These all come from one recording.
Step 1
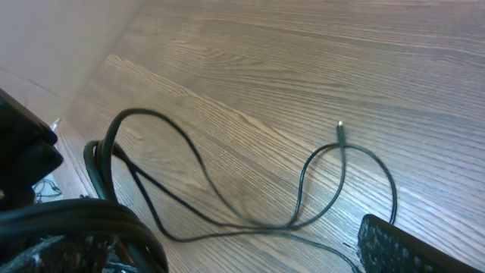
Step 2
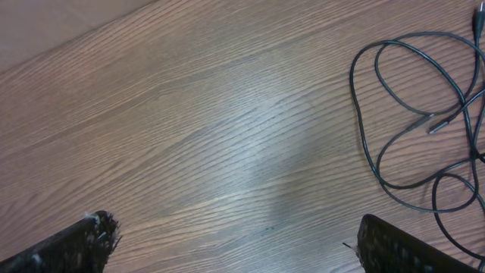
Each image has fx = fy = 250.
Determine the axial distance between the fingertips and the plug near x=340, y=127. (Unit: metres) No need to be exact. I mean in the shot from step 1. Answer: approximately 0.29 m
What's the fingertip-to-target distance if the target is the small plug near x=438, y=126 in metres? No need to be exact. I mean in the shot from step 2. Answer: approximately 0.42 m
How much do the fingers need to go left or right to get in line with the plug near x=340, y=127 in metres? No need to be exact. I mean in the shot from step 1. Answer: right 0.16 m
